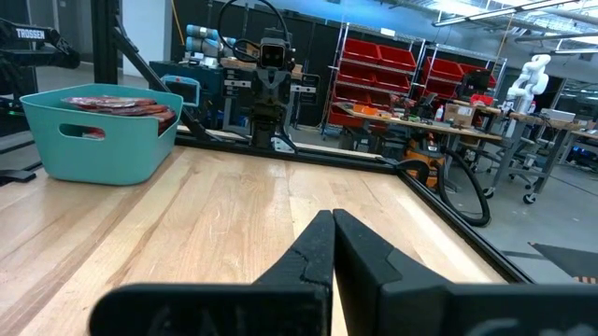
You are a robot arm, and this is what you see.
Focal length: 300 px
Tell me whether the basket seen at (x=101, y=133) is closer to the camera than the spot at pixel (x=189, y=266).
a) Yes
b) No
b)
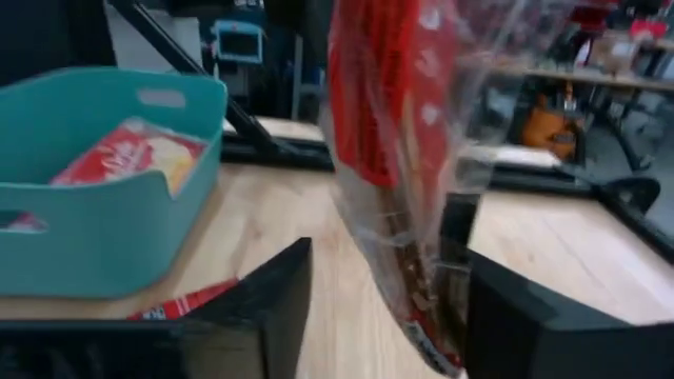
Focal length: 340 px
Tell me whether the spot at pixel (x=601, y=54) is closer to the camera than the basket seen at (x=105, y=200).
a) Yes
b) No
b)
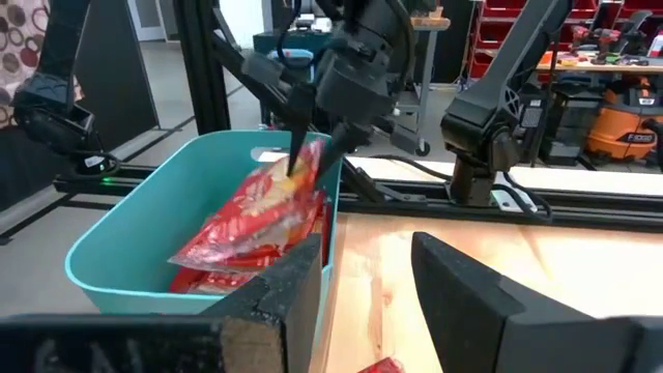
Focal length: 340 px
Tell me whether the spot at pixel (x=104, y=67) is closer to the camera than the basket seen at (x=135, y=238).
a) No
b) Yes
a)
